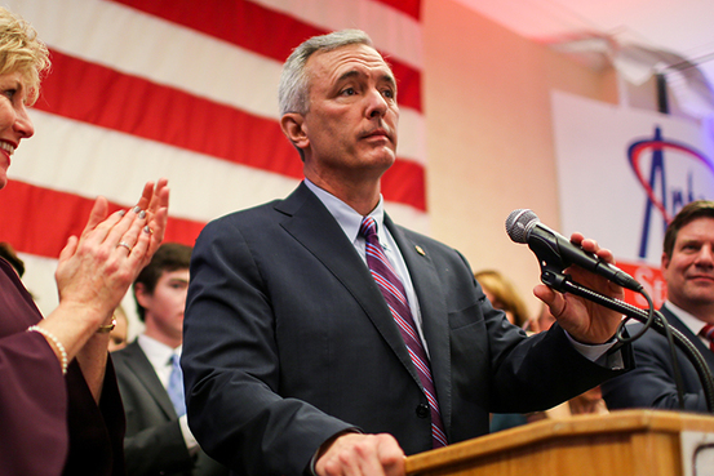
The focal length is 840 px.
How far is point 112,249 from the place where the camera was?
1288 millimetres

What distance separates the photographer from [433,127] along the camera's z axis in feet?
15.8

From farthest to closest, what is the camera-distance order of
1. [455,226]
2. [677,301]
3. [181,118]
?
[455,226] > [181,118] > [677,301]

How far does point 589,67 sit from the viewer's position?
19.9 ft

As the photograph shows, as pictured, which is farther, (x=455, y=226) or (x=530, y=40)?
(x=530, y=40)

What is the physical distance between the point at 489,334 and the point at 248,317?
0.57 metres

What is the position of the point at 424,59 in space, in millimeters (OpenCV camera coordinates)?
(384, -1023, 4841)

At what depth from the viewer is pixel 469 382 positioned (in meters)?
1.65

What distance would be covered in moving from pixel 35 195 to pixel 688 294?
2172 millimetres

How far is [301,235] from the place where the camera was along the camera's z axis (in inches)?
66.0

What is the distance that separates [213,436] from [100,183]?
1999mm

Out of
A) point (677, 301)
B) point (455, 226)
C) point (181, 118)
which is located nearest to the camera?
point (677, 301)

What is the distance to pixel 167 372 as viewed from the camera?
2.68 meters

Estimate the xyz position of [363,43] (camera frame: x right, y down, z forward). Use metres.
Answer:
(0.01, -0.46, 1.97)

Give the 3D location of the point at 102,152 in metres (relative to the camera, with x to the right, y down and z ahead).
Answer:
(-0.96, -0.32, 3.14)

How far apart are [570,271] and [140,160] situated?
2177mm

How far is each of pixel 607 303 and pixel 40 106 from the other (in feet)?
7.59

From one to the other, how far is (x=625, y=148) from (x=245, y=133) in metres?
2.83

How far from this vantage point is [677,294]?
102 inches

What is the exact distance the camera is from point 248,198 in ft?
11.7

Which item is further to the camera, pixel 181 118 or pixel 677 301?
pixel 181 118

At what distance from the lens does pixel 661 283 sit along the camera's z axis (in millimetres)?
5245
